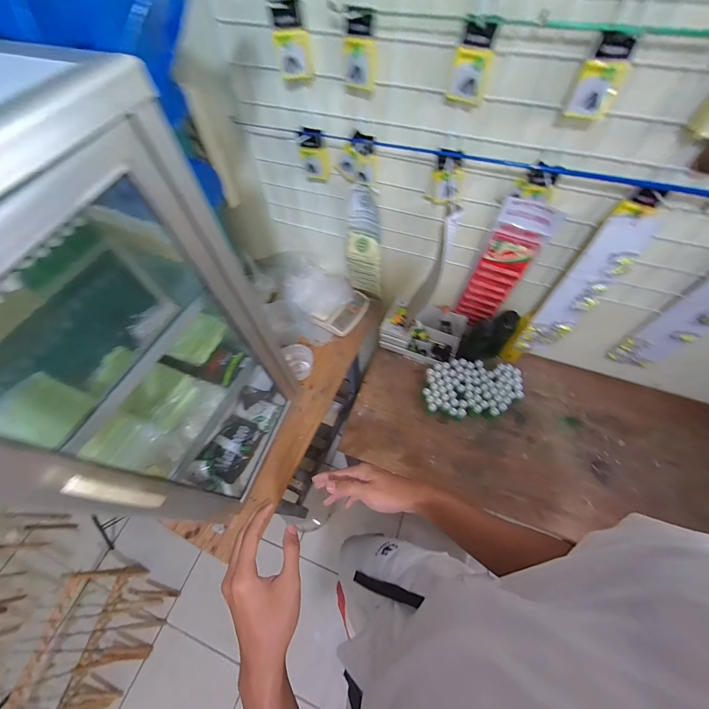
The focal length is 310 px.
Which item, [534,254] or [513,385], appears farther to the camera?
[513,385]

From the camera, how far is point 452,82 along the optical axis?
19.15 inches

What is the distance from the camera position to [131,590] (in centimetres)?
122.9

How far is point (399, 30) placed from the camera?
0.469m

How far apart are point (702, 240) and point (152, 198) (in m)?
0.879

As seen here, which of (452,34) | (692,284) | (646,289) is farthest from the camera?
(646,289)

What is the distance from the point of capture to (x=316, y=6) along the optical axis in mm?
479

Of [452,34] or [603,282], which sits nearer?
[452,34]

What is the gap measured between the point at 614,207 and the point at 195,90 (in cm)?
85.2

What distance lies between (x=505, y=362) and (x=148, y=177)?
35.15 inches

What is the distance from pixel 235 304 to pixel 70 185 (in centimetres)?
23.8

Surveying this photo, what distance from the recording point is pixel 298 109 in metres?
0.617

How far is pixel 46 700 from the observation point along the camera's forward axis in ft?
3.556

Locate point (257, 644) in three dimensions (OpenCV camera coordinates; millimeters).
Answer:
(-103, 307, 331)

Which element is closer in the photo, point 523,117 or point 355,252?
point 523,117

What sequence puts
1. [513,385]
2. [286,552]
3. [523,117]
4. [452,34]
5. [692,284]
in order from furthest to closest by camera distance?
[513,385] > [692,284] > [523,117] > [452,34] > [286,552]

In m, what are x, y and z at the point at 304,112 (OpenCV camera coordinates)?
(-0.100, -0.480, 0.621)

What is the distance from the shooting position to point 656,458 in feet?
2.584

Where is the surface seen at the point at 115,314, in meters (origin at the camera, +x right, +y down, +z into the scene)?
(-0.468, -0.079, 0.612)

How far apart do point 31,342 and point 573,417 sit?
1.172 metres

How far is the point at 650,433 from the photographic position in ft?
2.679

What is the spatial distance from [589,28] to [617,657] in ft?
2.228

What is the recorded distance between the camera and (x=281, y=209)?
85.6cm
